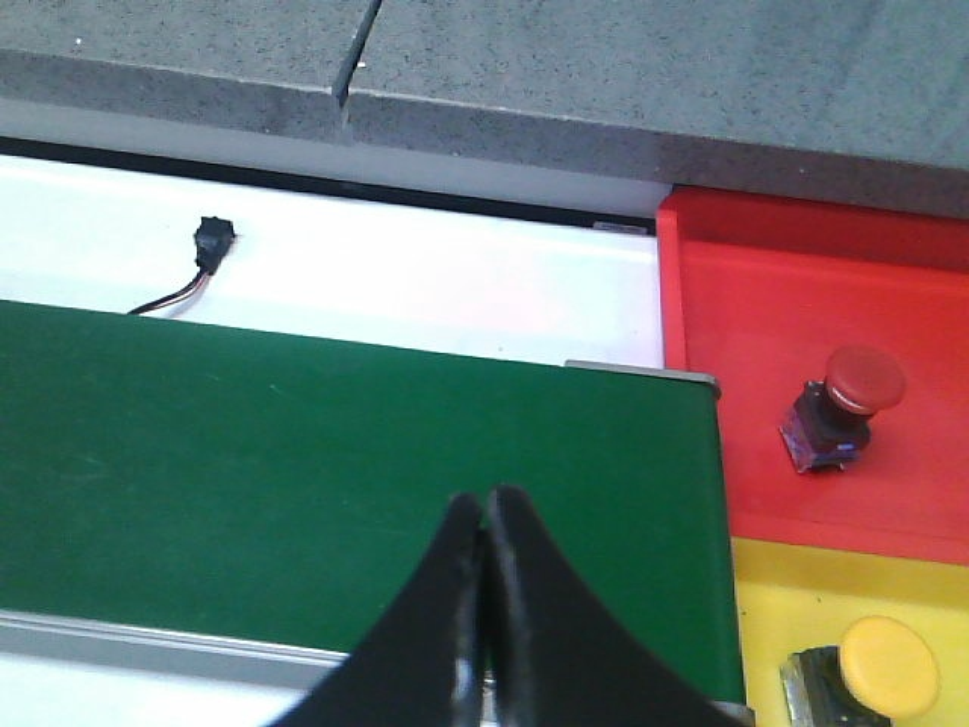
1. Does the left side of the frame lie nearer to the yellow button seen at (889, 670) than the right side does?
No
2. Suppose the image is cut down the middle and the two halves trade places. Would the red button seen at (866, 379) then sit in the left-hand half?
Yes
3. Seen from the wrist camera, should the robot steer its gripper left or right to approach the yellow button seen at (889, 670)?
Right
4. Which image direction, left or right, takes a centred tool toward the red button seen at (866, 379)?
Right
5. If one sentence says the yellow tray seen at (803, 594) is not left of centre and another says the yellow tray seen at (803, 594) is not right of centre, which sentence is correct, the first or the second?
The first
